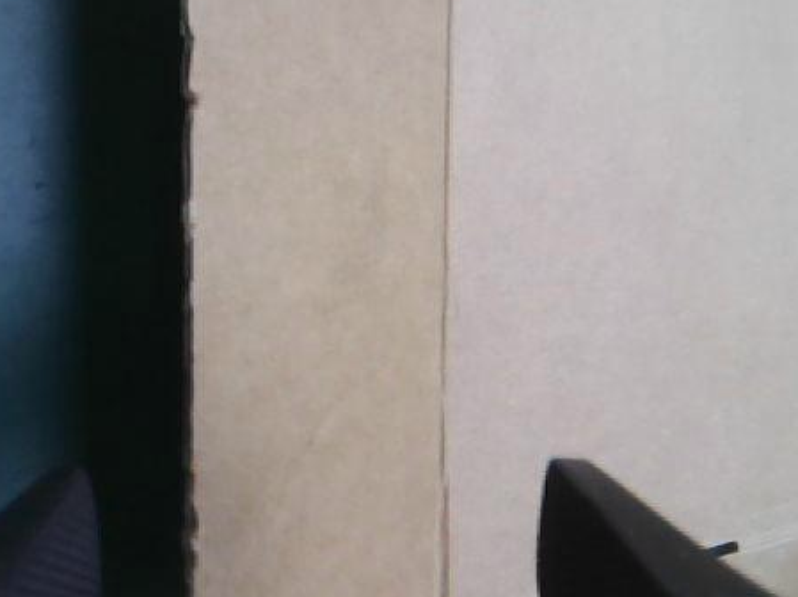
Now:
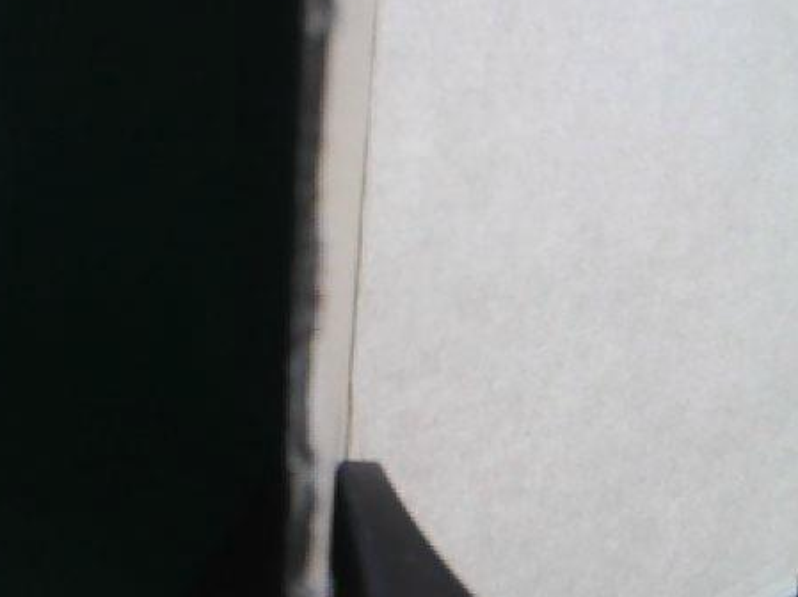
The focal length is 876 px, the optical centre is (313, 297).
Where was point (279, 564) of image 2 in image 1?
on the gripper
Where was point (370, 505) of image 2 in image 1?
on the gripper
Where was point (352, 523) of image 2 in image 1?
on the gripper
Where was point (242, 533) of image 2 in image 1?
on the gripper
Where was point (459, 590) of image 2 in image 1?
on the gripper
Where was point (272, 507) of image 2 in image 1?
on the gripper
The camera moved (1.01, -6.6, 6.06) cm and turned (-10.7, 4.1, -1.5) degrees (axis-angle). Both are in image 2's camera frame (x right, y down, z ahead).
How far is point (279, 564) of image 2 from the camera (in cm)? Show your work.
Match in image 1: it moves with the camera, so can't triangulate
Depth: about 9.1 cm
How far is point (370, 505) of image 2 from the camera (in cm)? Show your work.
Match in image 1: it moves with the camera, so can't triangulate
Depth: about 10.1 cm
